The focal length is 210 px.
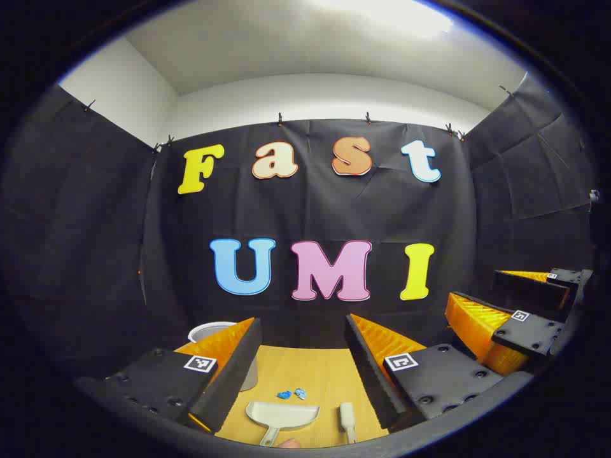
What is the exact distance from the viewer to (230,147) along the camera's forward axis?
0.938 m

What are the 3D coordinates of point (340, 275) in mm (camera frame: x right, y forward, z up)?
(144, 794, -211)

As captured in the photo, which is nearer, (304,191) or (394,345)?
(394,345)

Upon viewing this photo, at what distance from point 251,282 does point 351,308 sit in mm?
447

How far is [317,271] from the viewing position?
31.60 inches

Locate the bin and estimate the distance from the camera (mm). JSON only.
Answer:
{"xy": [209, 330], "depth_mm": 517}

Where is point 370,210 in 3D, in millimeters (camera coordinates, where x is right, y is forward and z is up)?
(275, 822, 90)

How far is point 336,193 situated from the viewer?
843 mm

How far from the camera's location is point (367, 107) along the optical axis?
1019mm

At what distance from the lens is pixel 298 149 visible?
888 mm

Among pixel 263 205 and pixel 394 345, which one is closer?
pixel 394 345

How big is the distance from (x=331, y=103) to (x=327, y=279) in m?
1.141

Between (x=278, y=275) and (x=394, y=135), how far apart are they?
0.955 m

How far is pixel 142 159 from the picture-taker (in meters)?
0.893

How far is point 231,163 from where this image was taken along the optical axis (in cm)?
92.2

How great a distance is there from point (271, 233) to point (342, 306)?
468mm

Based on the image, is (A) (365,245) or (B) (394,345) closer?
(B) (394,345)

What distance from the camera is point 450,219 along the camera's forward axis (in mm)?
778

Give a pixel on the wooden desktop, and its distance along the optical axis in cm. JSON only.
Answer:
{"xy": [305, 373], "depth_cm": 56.8}

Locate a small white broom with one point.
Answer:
(347,420)

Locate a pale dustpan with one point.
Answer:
(282,415)
